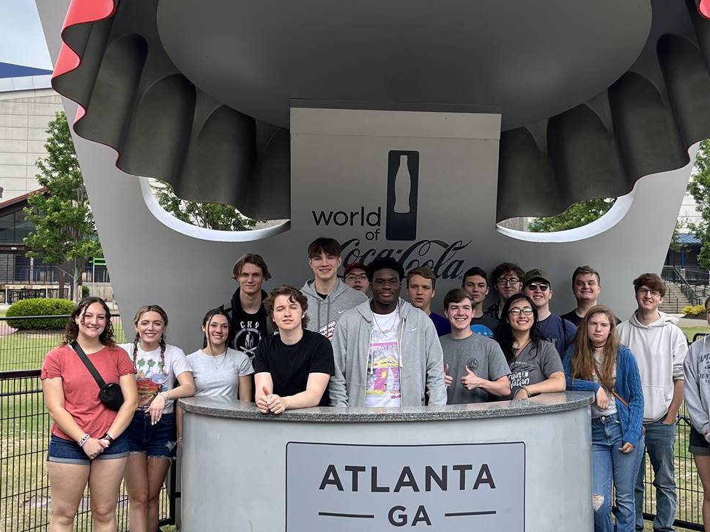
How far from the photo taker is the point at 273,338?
532 centimetres

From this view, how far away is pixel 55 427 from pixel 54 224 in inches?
1128

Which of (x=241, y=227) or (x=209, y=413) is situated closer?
(x=209, y=413)

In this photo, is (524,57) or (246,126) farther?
(246,126)

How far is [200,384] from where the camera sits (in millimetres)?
5810

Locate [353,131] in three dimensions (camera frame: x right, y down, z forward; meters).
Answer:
(0.00, -1.14, 7.77)

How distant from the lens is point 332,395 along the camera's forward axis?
5.29m

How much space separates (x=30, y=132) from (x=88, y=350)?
79090 millimetres

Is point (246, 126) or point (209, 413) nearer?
point (209, 413)

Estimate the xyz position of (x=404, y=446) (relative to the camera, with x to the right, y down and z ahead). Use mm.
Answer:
(259, 935, 4770)

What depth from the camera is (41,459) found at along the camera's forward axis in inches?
318

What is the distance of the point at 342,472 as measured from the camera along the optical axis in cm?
481

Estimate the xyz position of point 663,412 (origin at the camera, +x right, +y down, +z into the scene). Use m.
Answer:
(2.07, 0.98, 6.02)

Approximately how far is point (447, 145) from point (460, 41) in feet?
3.90

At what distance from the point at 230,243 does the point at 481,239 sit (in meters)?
2.22

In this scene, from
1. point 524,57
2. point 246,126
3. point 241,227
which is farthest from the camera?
point 241,227

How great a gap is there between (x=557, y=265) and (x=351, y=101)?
2.43 m

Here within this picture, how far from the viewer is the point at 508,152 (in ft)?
30.5

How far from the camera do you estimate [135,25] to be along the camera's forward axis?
254 inches

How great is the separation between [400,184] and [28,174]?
255 feet

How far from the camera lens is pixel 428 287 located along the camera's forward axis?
19.8 feet

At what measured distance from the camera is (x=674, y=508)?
616cm

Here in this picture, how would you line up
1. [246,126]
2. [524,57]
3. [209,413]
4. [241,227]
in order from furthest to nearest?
[241,227]
[246,126]
[524,57]
[209,413]
